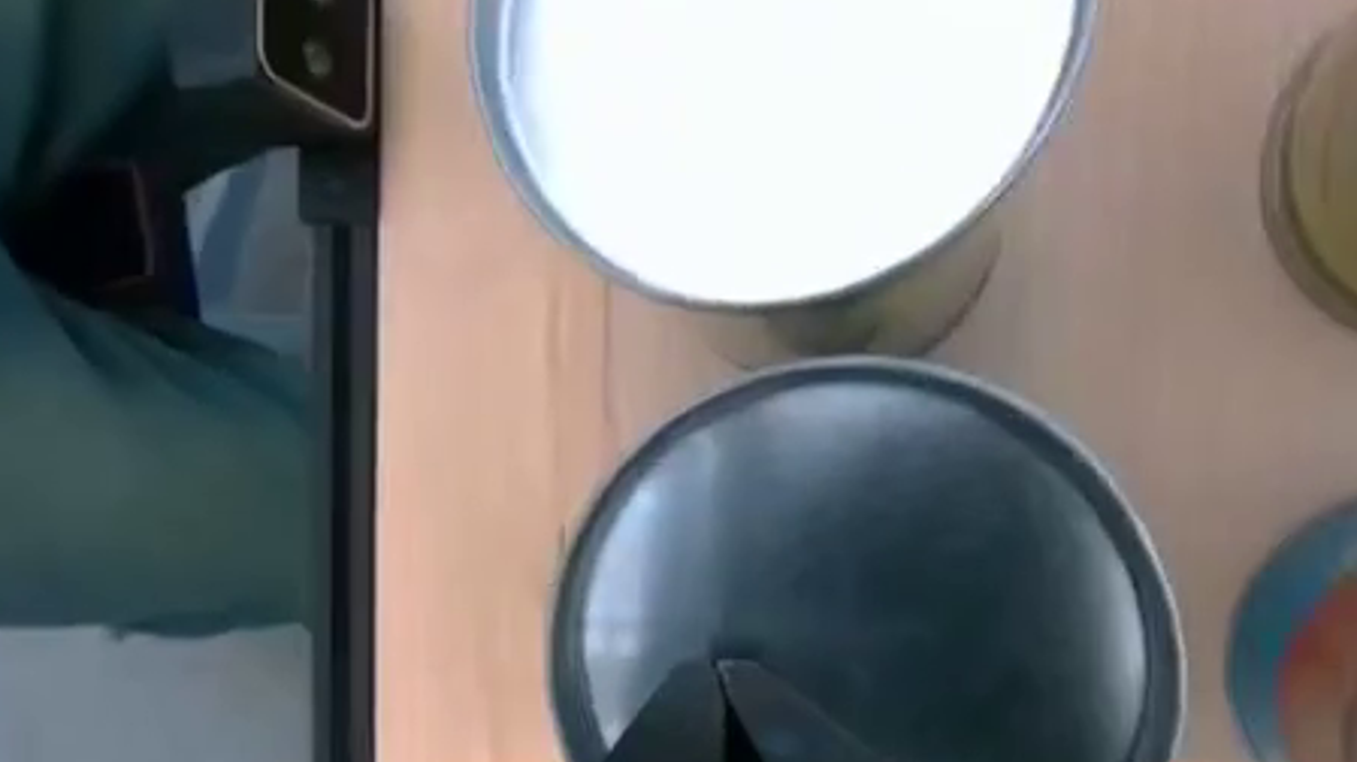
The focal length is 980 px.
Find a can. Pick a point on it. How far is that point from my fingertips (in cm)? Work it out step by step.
Where the fingertips would meet: at (727, 698), depth ≈ 10.9 cm
Can: at (769, 134), depth ≈ 10.6 cm
Forward = object depth - fingertip depth = 10.6 - 10.9 = -0.3 cm
Right of the fingertips ≈ 0.4 cm
Down from the fingertips ≈ -6.2 cm
Straight-line distance = √(forward² + right² + down²) = √((-0.3)² + 0.4² + (-6.2)²) = 6.2 cm
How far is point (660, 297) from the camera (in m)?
0.11
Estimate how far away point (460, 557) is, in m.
0.27
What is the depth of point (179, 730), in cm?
122.1
